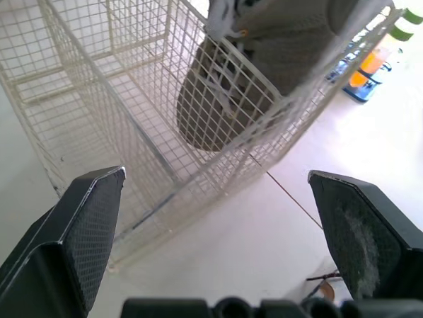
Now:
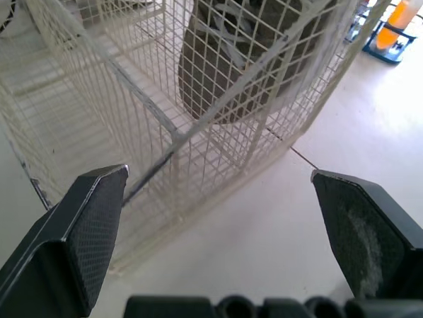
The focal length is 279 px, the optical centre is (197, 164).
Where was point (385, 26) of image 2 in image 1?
[358, 70]
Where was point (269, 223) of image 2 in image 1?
[243, 237]
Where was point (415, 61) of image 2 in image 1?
[381, 100]
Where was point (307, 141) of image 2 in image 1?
[281, 167]
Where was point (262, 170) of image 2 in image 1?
[240, 191]
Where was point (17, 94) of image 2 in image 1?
[30, 102]
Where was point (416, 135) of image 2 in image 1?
[372, 168]
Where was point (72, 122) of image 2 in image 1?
[78, 136]
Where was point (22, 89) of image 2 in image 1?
[33, 100]
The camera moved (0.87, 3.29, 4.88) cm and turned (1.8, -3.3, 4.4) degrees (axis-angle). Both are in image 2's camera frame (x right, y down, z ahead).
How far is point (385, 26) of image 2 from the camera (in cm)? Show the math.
In image 1: (358, 70)
Lens distortion: too large to triangulate
Depth ~ 38.1 cm
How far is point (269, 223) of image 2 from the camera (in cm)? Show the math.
In image 1: (243, 237)
Lens distortion: small
Without the rotation = (243, 237) rotated by (-1.8, 3.3, -4.4) degrees = (266, 243)
Parallax in y = 243 - 223 = 20 px
Pixels from centre = 243 - 164 = 79 px
Depth = (focal length * move down - pixels from centre * move ahead) / parallax = (279 * 3.29 - 79 * 4.88) / 20 = (917.91 - 385.52) / 20 = 532.39 / 20 = 26.6 cm
